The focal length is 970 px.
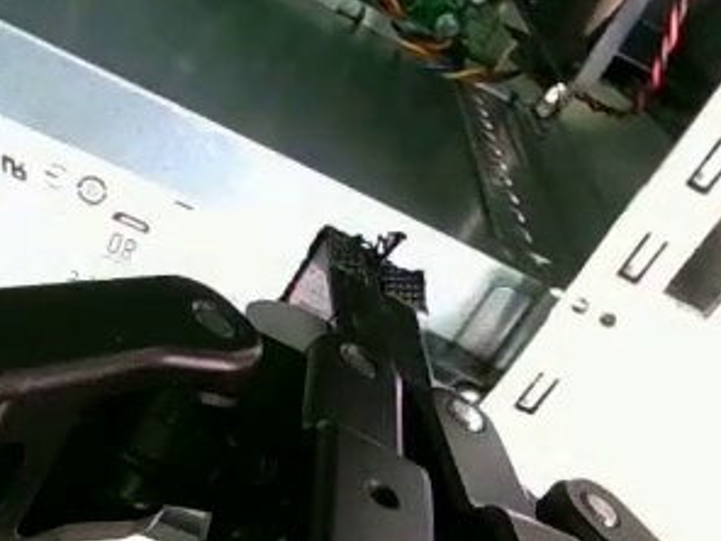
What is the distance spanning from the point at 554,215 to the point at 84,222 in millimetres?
122

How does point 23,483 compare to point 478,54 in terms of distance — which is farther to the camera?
point 478,54

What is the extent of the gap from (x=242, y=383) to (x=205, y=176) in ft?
0.339

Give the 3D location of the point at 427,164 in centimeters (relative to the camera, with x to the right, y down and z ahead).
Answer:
(1.6, -2.6, 24.7)

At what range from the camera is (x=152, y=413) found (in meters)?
0.104

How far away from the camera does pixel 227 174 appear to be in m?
0.206

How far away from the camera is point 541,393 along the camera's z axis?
21.4 cm

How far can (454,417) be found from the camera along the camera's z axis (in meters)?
0.125

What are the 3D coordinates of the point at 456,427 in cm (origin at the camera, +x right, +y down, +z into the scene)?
(1.2, 2.0, 12.2)

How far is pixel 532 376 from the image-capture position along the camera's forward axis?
0.212 m

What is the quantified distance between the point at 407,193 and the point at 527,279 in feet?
0.108

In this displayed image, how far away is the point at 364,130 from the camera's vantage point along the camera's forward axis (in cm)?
24.5

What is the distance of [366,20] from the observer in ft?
1.085

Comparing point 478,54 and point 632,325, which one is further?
point 478,54

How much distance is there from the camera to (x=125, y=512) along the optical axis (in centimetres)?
10.1

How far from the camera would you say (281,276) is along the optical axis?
0.217 metres

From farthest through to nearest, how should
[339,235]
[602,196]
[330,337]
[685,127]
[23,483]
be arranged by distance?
[602,196], [685,127], [339,235], [330,337], [23,483]

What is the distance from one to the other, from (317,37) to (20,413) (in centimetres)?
22.3

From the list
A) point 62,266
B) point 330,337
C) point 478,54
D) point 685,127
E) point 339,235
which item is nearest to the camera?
point 330,337

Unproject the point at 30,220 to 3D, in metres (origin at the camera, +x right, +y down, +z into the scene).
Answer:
(-0.073, -0.011, 0.210)

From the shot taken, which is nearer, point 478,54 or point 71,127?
point 71,127

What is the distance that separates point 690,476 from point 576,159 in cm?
22.6

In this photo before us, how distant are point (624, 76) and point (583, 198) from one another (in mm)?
63
